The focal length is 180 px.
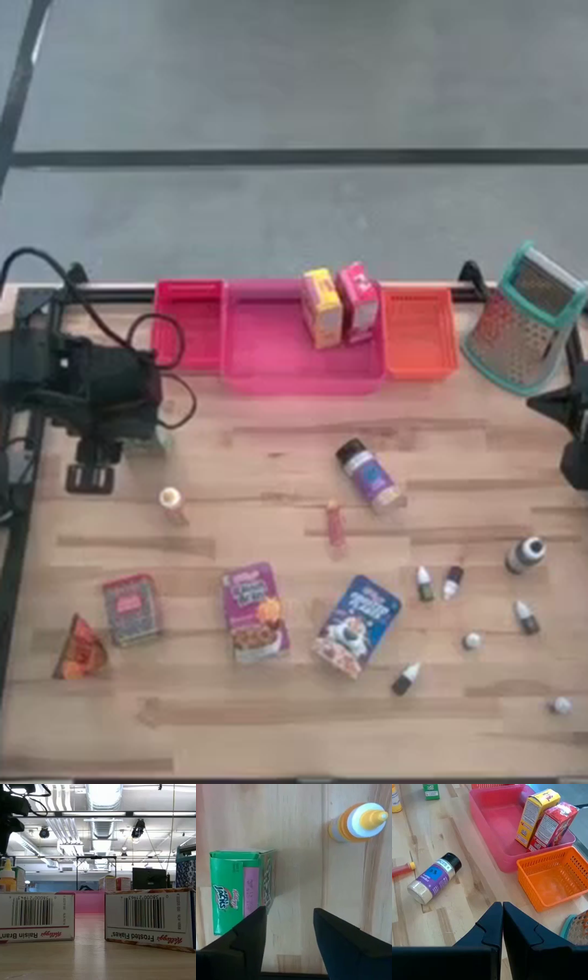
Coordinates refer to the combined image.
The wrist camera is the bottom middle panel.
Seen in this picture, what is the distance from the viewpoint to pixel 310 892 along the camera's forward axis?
264mm

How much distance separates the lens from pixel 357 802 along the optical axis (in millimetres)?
237

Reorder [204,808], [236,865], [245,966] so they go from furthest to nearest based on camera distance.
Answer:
[204,808] > [236,865] > [245,966]

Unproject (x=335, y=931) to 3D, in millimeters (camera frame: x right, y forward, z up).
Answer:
(18, 79, -21)

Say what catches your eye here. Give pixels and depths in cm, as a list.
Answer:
- yellow squeeze bottle (359, 824): 15.1 cm
- green cereal box (239, 893): 13.5 cm

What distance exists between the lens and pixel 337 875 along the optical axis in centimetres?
25.8

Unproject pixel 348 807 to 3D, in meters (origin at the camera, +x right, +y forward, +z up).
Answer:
(0.069, 0.238, 0.097)

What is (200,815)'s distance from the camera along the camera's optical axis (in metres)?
0.242

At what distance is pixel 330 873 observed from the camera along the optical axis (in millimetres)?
257

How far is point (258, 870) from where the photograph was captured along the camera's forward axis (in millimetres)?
135

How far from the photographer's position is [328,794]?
235mm

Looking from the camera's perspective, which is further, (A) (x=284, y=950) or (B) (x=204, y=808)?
(A) (x=284, y=950)

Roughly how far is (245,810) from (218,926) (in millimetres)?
168

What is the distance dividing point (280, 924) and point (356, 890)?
0.124 metres

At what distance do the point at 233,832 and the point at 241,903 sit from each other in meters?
0.148

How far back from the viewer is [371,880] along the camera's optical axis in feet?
0.848

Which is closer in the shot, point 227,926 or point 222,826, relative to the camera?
point 227,926

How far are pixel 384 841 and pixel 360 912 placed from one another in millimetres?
102
